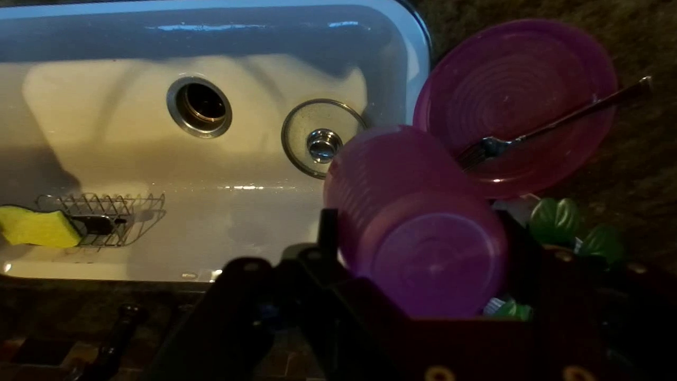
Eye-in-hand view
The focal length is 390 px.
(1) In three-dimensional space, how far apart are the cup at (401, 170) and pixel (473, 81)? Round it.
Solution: 26cm
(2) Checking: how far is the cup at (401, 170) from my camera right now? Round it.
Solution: 15cm
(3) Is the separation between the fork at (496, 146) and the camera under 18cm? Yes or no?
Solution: no
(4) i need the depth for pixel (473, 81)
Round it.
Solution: 37cm
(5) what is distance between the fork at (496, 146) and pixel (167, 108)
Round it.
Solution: 55cm
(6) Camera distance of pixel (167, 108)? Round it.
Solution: 68cm
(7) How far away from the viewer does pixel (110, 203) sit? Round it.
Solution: 72cm
